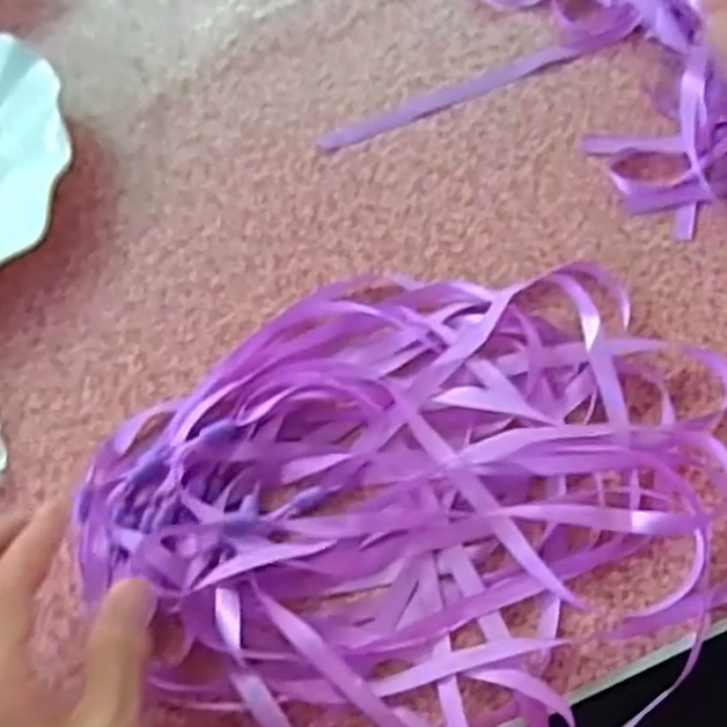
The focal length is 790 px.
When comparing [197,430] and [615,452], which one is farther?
[197,430]

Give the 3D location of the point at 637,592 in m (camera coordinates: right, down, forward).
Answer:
(0.129, 0.108, 0.344)

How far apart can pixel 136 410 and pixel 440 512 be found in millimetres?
162

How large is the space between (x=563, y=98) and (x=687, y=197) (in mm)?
92

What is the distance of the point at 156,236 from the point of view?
466 millimetres

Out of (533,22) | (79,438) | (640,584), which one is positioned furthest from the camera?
(533,22)

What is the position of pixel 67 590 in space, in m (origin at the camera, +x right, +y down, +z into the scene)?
(-0.133, 0.110, 0.402)

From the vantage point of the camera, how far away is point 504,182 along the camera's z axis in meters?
0.439

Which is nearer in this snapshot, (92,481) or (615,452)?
(615,452)

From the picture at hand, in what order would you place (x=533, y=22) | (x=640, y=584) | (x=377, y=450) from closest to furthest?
(x=640, y=584) < (x=377, y=450) < (x=533, y=22)

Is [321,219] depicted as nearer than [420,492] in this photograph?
No

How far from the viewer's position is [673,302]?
1.290ft

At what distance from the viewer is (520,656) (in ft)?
1.105

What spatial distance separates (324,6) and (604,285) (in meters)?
0.236

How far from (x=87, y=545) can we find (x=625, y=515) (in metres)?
0.248

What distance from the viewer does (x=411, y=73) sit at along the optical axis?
477 millimetres

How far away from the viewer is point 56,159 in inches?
18.65

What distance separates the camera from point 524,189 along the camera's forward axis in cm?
43.5

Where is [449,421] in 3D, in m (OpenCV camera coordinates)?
(0.045, 0.030, 0.389)

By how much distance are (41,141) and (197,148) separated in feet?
0.249

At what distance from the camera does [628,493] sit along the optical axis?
0.359 meters

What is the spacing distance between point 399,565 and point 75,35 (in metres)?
0.362

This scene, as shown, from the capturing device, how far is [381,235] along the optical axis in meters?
0.441
